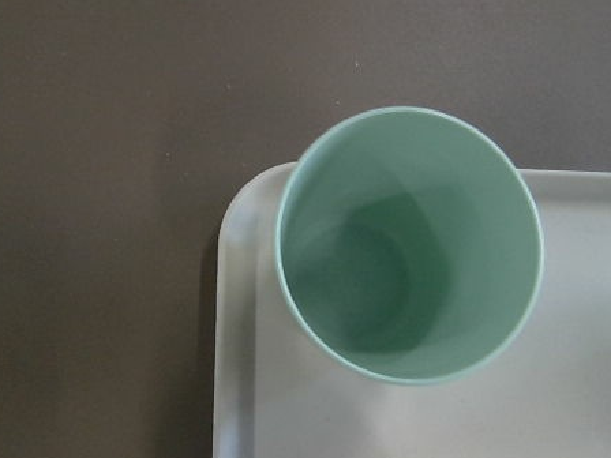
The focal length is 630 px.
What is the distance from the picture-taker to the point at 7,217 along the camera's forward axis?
24.3cm

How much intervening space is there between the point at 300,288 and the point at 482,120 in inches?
4.38

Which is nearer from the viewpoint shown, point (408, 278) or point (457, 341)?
point (457, 341)

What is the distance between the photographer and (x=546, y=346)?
260mm

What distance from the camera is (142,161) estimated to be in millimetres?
255

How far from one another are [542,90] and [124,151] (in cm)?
18.5

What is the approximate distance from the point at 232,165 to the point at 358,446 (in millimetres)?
121

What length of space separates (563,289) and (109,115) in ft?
0.660

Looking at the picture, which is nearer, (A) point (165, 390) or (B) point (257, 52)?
(A) point (165, 390)

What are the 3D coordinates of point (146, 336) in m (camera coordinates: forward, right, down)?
(0.241, -0.060, 0.041)

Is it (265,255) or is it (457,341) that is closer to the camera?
(457,341)

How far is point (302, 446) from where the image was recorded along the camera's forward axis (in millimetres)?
239

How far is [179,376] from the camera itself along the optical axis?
0.785ft

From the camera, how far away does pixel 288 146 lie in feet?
0.869

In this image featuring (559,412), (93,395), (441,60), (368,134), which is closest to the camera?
(368,134)

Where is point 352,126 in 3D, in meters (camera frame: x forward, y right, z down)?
(0.180, 0.013, -0.029)

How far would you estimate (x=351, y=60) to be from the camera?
0.277 m

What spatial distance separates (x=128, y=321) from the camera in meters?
0.241

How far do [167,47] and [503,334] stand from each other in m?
0.180

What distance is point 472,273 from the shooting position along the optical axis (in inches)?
8.30

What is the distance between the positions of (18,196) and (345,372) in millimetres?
144

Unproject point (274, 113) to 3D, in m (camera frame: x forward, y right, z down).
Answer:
(0.267, -0.013, -0.049)

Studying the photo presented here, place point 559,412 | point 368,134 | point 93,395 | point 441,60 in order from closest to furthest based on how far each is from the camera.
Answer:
point 368,134
point 93,395
point 559,412
point 441,60
